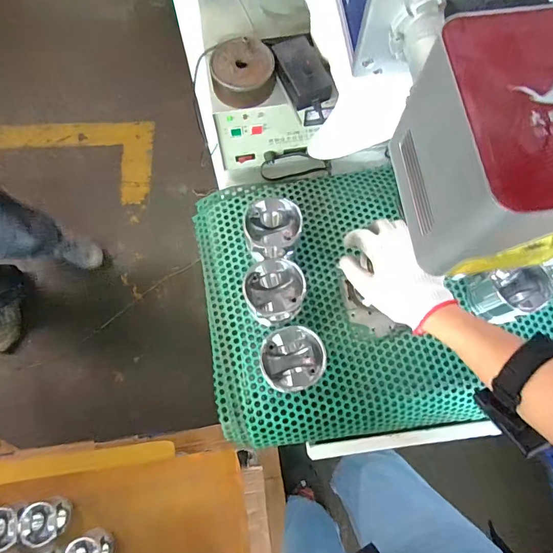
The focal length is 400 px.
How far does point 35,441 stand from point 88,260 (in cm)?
56.3

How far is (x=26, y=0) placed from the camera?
143.9 cm

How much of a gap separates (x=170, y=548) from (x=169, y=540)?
0.01m

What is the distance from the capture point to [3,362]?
48.61 inches

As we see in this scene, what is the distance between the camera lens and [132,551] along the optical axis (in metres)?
0.87

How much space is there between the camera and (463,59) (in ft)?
0.67

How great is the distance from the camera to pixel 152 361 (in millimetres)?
1271

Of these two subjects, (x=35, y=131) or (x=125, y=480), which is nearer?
(x=125, y=480)

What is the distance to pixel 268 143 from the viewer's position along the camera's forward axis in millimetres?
597

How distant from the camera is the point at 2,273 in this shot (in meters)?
1.21

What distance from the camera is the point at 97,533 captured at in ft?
2.73

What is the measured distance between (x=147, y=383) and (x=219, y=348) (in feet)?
2.62

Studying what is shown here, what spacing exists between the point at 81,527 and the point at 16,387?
55.7cm

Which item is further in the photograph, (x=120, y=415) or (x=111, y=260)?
(x=111, y=260)

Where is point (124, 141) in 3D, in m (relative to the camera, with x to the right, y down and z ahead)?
(-0.560, -0.499, 1.462)

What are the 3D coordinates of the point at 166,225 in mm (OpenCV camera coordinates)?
(-403, -188, 1451)

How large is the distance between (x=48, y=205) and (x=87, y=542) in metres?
1.24

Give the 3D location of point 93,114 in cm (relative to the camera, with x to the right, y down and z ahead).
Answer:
(-78.2, -69.5, 169.5)

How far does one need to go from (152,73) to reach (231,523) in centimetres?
175.1

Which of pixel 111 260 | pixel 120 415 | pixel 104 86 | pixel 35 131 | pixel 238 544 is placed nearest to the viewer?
pixel 238 544

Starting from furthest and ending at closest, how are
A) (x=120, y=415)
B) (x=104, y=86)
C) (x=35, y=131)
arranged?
(x=104, y=86) > (x=35, y=131) > (x=120, y=415)

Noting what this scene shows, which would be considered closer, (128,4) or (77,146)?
(77,146)

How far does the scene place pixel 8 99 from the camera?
4.865 feet
